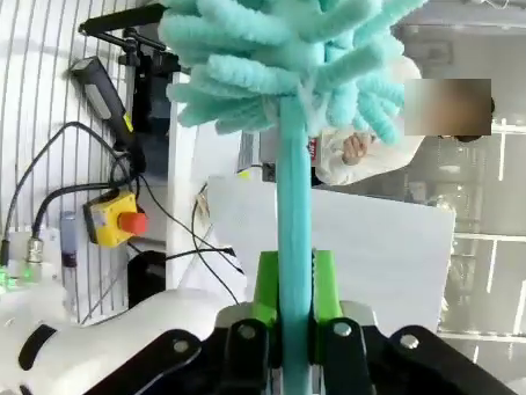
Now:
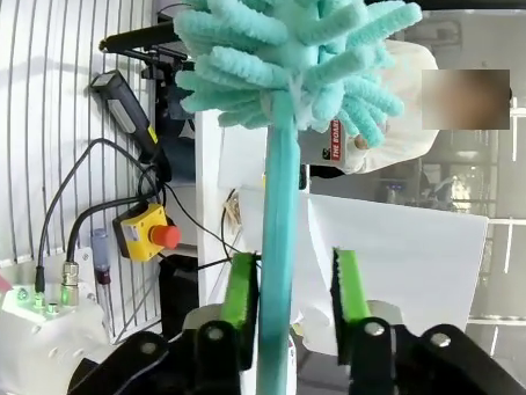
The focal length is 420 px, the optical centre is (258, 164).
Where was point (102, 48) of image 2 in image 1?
[81, 30]
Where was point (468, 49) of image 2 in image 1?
[459, 66]
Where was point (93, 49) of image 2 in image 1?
[74, 34]
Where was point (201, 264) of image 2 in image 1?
[169, 255]
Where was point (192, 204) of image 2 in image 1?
[164, 195]
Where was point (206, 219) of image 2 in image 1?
[177, 211]
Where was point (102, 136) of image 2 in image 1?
[77, 119]
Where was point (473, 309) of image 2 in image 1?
[453, 325]
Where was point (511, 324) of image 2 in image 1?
[491, 340]
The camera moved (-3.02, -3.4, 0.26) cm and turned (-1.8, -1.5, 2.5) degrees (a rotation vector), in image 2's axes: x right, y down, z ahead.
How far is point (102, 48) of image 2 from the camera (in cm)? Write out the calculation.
Same point in image 1: (81, 30)
Lens distortion: too large to triangulate
Depth ≈ 52.2 cm
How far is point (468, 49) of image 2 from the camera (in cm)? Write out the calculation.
Same point in image 1: (459, 66)
Lens distortion: too large to triangulate
Depth ≈ 223.2 cm
